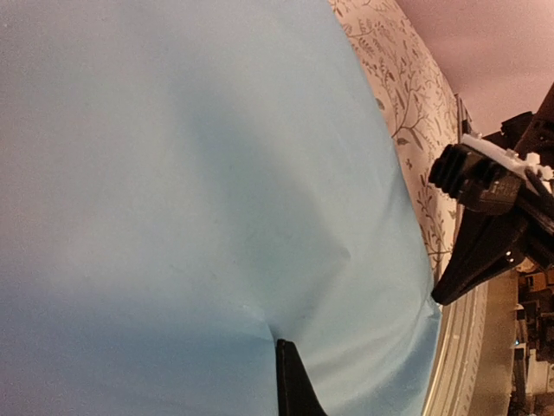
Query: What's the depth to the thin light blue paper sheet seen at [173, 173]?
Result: From the viewpoint of this photo, the thin light blue paper sheet seen at [173, 173] is 8.6 centimetres away.
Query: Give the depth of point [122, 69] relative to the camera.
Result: In camera coordinates, point [122, 69] has a depth of 7.9 centimetres.
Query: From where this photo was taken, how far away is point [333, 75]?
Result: By my estimate, point [333, 75] is 16.2 centimetres from the camera.
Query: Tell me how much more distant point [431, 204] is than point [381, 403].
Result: In this image, point [431, 204] is behind point [381, 403] by roughly 11.2 centimetres.
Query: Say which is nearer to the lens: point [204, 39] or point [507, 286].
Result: Checking point [204, 39] against point [507, 286], the one with less depth is point [204, 39].
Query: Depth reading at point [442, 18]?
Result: By my estimate, point [442, 18] is 44.3 centimetres from the camera.
